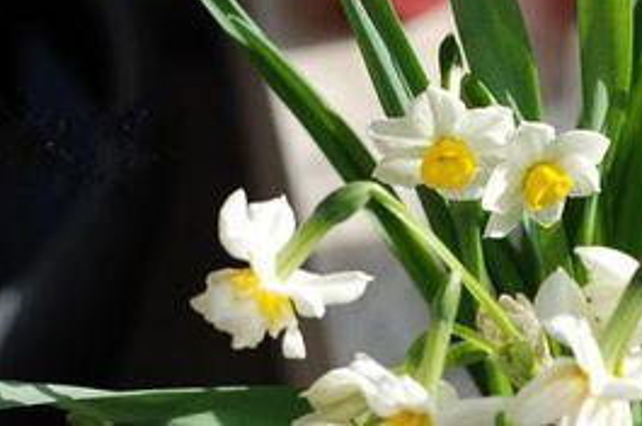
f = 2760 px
The 3D distance between the white narcissus flower located at (262,279) and the cluster of white flowers located at (488,158) comes to 5.8 centimetres.
From where the picture was taken, the white narcissus flower located at (262,279) is about 57.8 centimetres away.
From where the picture was taken, the cluster of white flowers located at (488,158) is about 60.0 centimetres away.
Taking depth into account, point (243,308) and point (480,182) are 6.1 centimetres apart.
The range from the camera to point (56,61) is 156.9 centimetres.
